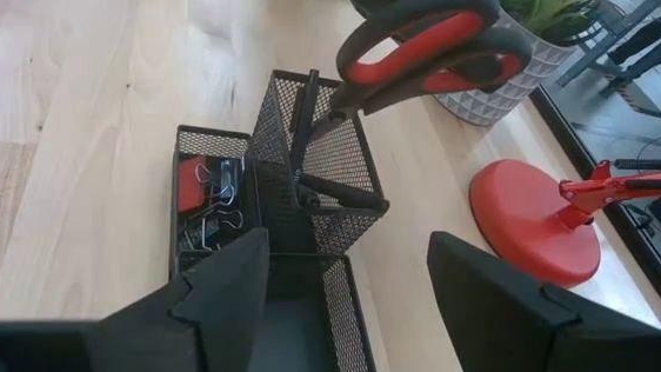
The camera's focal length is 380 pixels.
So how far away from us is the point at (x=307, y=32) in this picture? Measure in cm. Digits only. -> 46.6
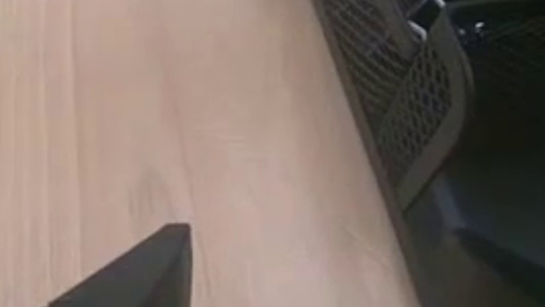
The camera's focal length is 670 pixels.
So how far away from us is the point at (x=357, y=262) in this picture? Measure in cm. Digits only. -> 14.8
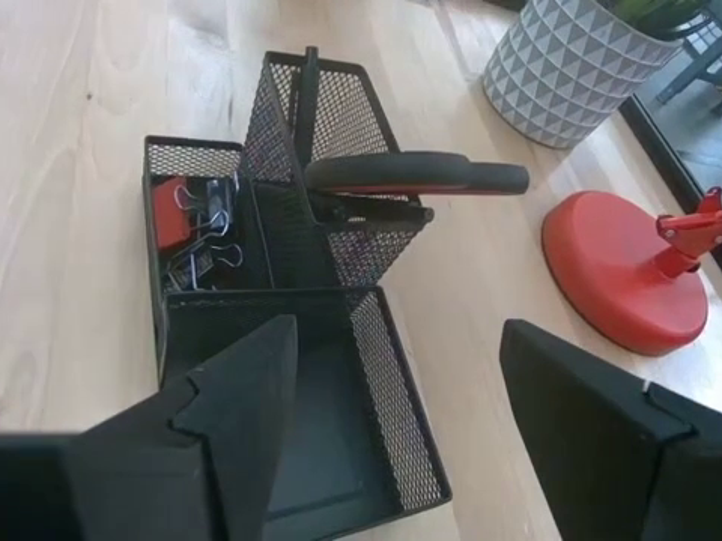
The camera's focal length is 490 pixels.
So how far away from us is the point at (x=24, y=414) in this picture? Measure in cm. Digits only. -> 19.8
